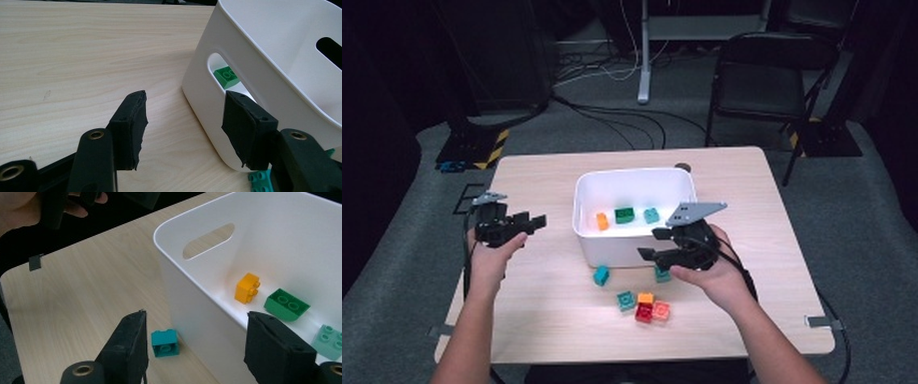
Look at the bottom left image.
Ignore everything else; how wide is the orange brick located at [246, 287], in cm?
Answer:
3.4 centimetres
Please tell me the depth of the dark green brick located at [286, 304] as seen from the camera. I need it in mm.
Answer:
316 millimetres
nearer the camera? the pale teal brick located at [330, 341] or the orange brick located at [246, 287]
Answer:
The pale teal brick
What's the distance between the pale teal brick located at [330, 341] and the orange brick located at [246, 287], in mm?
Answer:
121 millimetres
